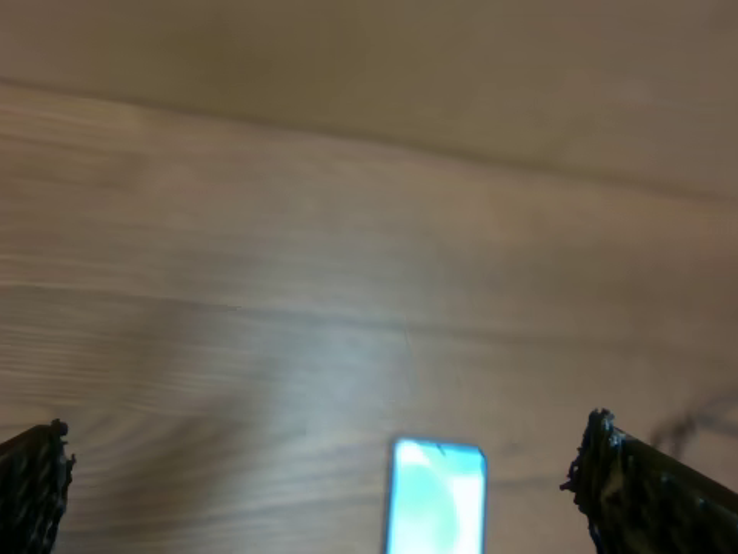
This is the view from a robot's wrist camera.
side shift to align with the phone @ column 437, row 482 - Right: 10.1 cm.
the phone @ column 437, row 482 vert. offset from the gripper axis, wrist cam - Down: 24.0 cm.
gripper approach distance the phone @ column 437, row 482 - 20.7 cm.
